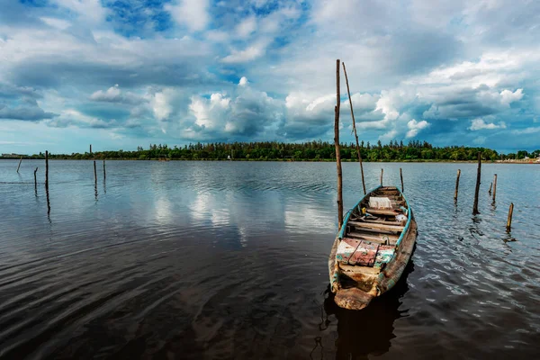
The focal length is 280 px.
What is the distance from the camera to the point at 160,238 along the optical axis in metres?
14.1

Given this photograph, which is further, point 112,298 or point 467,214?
point 467,214

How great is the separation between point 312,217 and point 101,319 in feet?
48.2

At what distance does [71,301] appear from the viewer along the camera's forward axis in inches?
310

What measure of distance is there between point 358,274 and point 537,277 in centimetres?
729

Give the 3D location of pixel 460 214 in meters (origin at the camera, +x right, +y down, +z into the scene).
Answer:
(14.71, 2.68, 21.50)

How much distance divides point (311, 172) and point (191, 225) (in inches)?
2331

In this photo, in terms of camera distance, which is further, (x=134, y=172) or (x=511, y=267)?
(x=134, y=172)

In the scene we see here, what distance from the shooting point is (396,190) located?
23156mm

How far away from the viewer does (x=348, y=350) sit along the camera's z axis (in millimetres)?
6211

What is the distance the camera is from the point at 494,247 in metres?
13.3

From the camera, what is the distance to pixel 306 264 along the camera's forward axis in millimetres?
11078

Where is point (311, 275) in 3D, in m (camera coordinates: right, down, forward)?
(1.51, 3.45, 10.01)

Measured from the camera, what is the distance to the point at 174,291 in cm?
866

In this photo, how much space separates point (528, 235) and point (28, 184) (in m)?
54.5

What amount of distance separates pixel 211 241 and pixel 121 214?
9.61m

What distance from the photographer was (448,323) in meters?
7.22

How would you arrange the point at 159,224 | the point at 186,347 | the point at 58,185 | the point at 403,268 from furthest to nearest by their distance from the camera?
1. the point at 58,185
2. the point at 159,224
3. the point at 403,268
4. the point at 186,347

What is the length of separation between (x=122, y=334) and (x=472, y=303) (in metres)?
9.58

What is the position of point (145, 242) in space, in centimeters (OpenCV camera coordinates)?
(-602, 302, 1345)

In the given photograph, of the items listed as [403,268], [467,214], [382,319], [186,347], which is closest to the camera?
[186,347]

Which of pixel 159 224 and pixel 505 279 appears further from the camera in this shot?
pixel 159 224

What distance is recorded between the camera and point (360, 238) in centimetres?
1141
